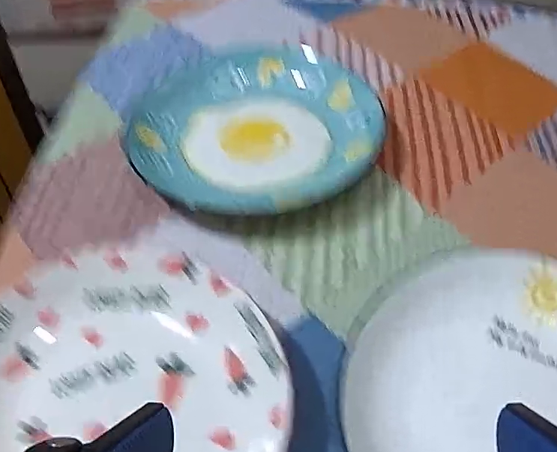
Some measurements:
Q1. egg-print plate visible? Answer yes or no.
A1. Yes.

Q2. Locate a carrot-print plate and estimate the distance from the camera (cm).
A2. x=114, y=371, 30.5 centimetres

